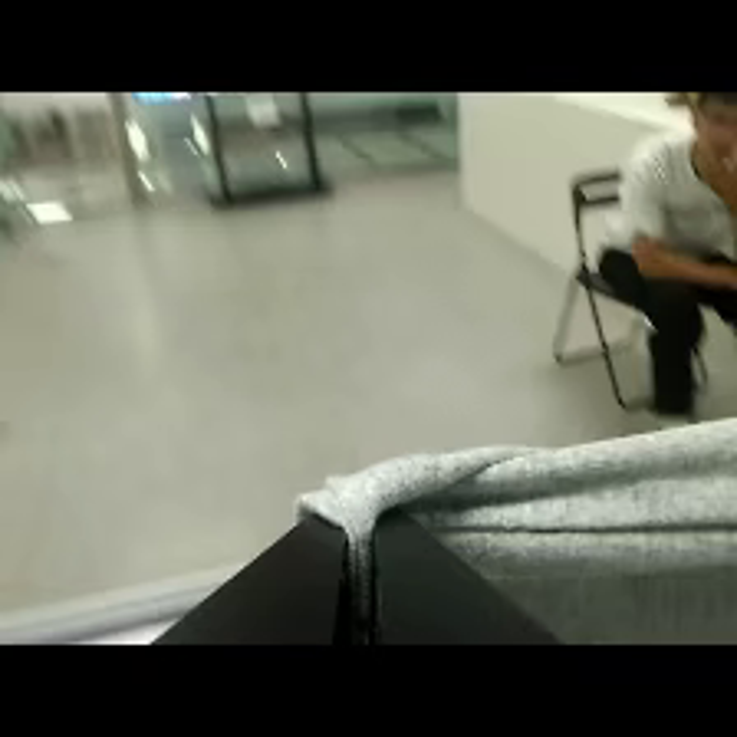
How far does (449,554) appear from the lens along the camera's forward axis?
12.9 cm

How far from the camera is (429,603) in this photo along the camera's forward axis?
109 mm

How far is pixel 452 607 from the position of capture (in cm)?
10.8

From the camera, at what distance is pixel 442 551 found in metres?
0.13

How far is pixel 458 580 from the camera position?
11.5 cm

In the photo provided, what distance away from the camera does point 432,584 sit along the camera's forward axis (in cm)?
11.5
